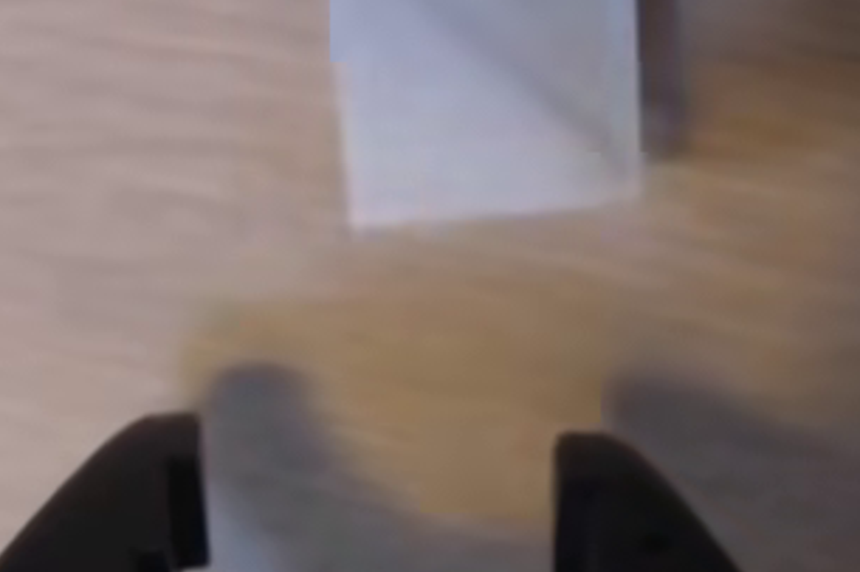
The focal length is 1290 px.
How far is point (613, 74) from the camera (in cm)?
10.7
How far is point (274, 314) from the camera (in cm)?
13.4
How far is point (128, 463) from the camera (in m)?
0.12
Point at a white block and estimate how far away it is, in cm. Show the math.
Pixel: (486, 52)
Edges: (334, 52), (635, 26)
Size in the image = √((635 - 334)² + (52 - 26)²) = 302 px
Real size ≈ 2.6 cm
Distance from the camera = focal length × real size / size in the image = 1290 × 2.6 / 302 = 11.1 cm
